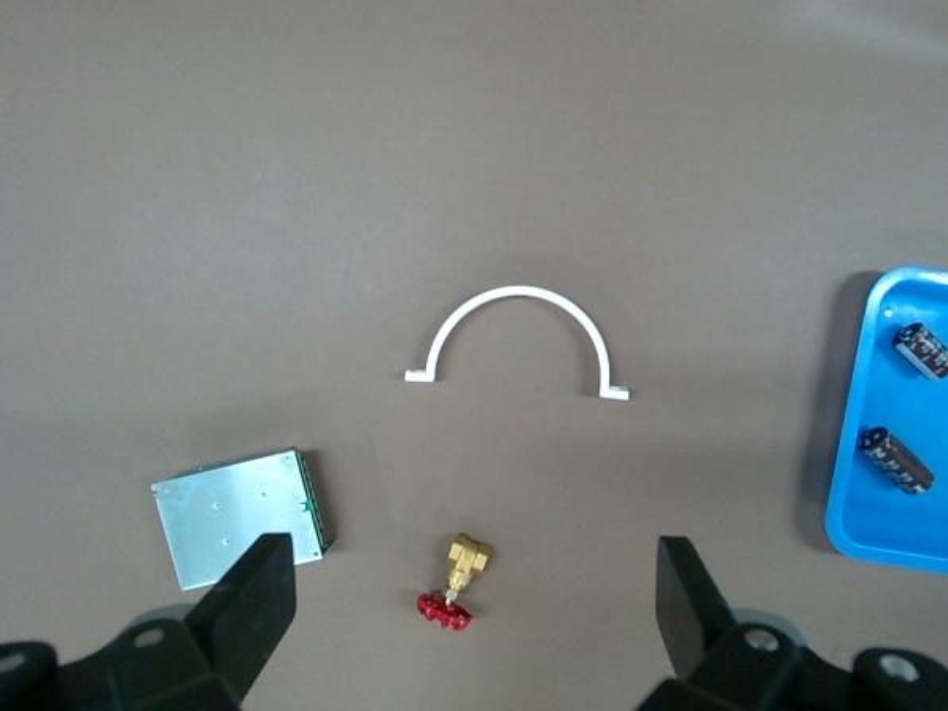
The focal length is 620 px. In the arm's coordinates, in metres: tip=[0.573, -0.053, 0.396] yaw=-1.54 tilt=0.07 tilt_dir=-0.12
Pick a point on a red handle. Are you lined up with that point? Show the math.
Red handle: pixel (444, 611)
Spot straight below the gripper: (499, 398)
Offset right in the image ≈ -0.053 m
Offset up in the image ≈ -0.185 m
Image right, in the arm's axes = (cos(yaw), sin(yaw)) = (cos(-1.54), sin(-1.54)) = (0.031, -1.000)
Image up, in the arm's axes = (-sin(yaw), cos(yaw)) = (1.000, 0.031)
Move = offset right × image right + offset up × image up = -0.053 × (0.031, -1.000) + (-0.185) × (1.000, 0.031) = (-0.187, 0.047) m
Target = tip + move = (0.573, -0.053) + (-0.187, 0.047) = (0.386, -0.006) m
Distance to move = √((-0.187)² + 0.047²) = 0.193 m
Lined up (within 0.02 m)? 0.193 ≥ 0.02, so no
